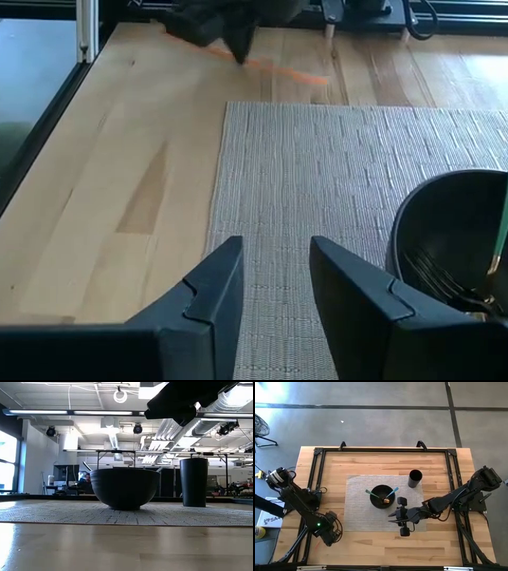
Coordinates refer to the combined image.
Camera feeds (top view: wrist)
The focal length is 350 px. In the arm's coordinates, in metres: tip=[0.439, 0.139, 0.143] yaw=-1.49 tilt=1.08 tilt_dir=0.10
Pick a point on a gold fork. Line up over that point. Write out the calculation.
Gold fork: at (438, 280)
Where the gripper would land: (273, 371)
Gap right in the picture ≈ 0.114 m
Gap up in the picture ≈ 0.050 m
Picture right, in the arm's axes = (cos(yaw), sin(yaw)) = (cos(-1.49), sin(-1.49)) = (0.081, -0.997)
Picture up, in the arm's axes = (-sin(yaw), cos(yaw)) = (0.997, 0.081)
Move = gap right · picture right + gap up · picture up = 0.114 · (0.081, -0.997) + 0.050 · (0.997, 0.081) = (0.059, -0.110) m
Target = tip + move = (0.439, 0.139) + (0.059, -0.110) = (0.498, 0.029) m
Length of the move = √(0.059² + (-0.110)²) = 0.125 m
Lined up before the move (within 0.02 m)? 0.125 ≥ 0.02, so no
